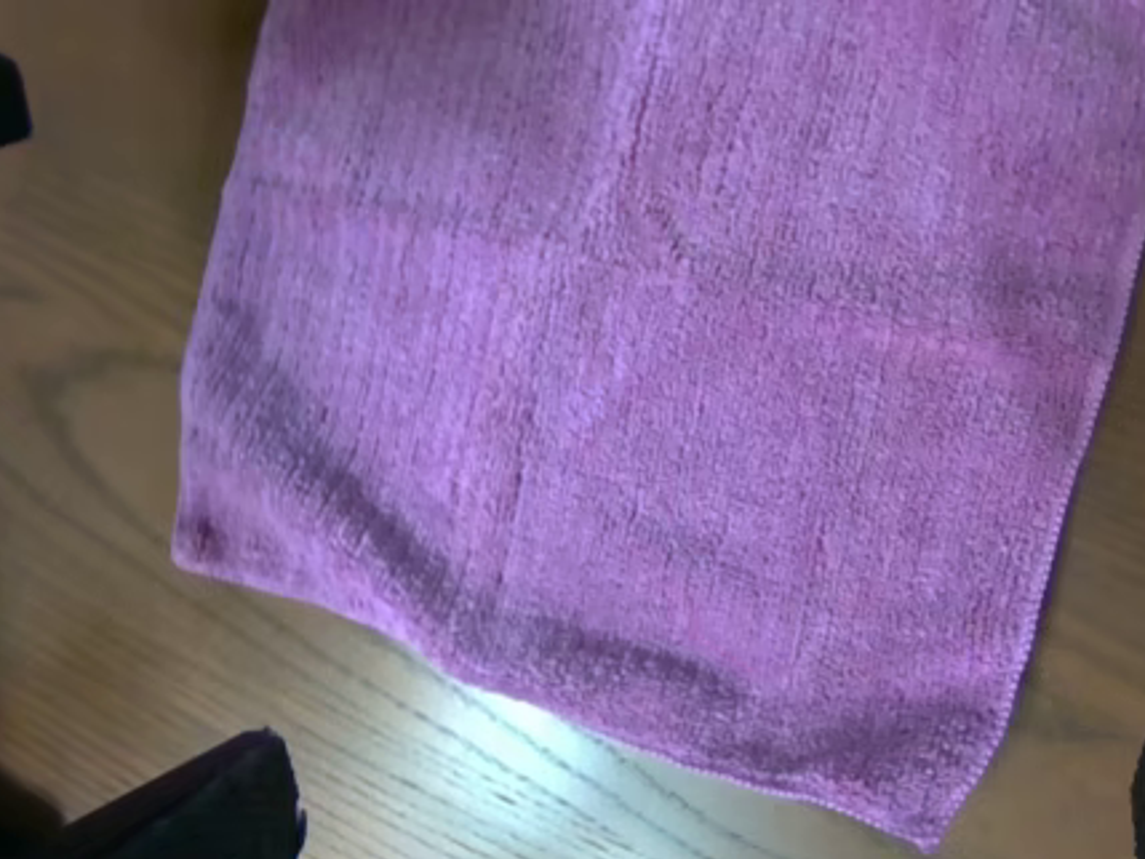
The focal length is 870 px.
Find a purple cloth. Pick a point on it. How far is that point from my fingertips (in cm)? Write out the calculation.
Where the fingertips would meet: pixel (700, 794), depth: about 9.5 cm
Purple cloth: pixel (665, 294), depth: about 27.3 cm
Ahead = object depth - fingertip depth = 27.3 - 9.5 = 17.8 cm
Right of the fingertips: about -1.1 cm
Down from the fingertips: about -9.2 cm
Straight-line distance = sqrt(ahead^2 + right^2 + down^2) = sqrt(17.8^2 + (-1.1)^2 + (-9.2)^2) = 20.1 cm
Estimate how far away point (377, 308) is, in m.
0.299
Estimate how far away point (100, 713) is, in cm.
33.2
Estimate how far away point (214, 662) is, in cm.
32.0
